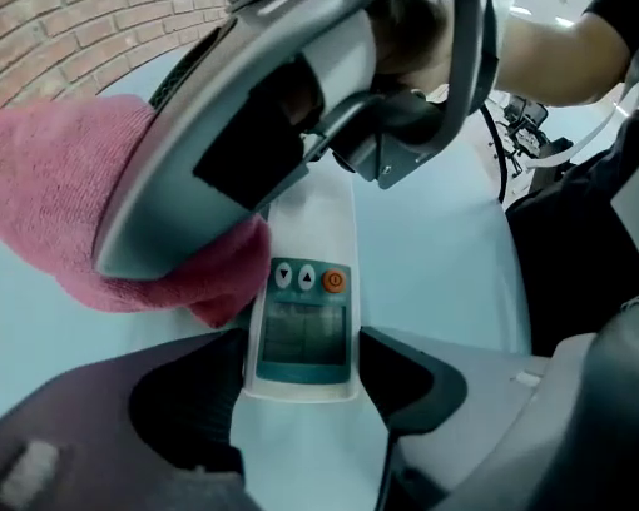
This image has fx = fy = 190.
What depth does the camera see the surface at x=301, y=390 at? Roughly 2.4 inches.
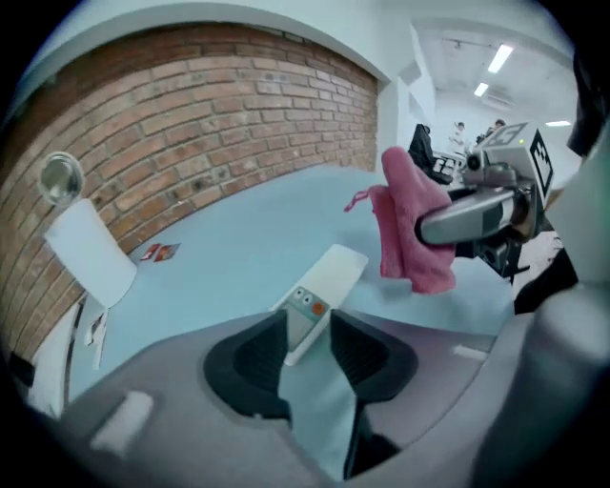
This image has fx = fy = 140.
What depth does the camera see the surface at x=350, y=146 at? Roughly 34.9 inches.
